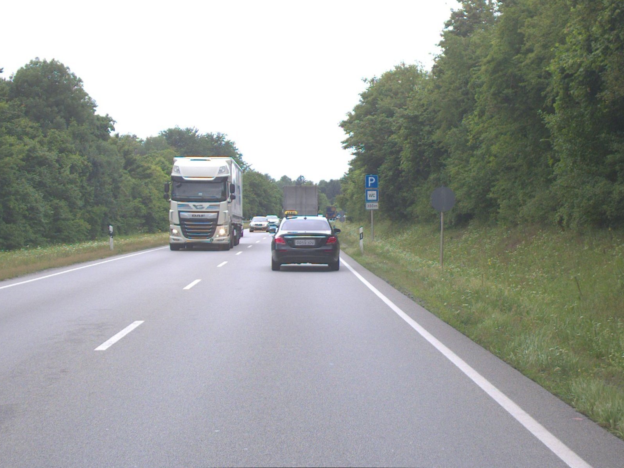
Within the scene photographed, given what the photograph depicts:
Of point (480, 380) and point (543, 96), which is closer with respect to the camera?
point (480, 380)

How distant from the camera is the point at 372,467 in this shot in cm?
809

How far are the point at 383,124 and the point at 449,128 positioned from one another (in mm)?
20139

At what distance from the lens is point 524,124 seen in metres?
40.5

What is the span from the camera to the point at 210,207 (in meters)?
57.4

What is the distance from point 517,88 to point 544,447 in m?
29.6

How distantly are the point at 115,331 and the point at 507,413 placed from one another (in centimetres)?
794

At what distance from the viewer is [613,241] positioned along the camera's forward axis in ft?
96.1

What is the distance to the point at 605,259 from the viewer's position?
2740 cm

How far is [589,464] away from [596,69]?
2053 cm

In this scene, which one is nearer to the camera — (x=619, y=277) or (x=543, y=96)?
(x=619, y=277)

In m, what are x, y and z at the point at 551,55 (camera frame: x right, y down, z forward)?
(6.17, -4.55, 34.44)

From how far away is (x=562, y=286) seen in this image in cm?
2558

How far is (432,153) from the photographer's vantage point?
206 ft

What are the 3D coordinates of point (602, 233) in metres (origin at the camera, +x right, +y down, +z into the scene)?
(6.84, -0.01, 31.53)

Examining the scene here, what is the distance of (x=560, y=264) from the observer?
30.4 m

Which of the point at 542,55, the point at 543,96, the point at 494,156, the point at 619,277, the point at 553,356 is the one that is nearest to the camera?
the point at 553,356

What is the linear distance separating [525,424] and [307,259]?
24.5m

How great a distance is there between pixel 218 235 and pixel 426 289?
31.5 metres

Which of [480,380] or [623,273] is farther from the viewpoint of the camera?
[623,273]

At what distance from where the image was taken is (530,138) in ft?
146

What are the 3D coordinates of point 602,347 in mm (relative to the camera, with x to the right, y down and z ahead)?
(3290, 1276, 15166)

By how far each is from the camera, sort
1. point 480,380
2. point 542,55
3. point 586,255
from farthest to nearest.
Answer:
point 542,55 > point 586,255 > point 480,380
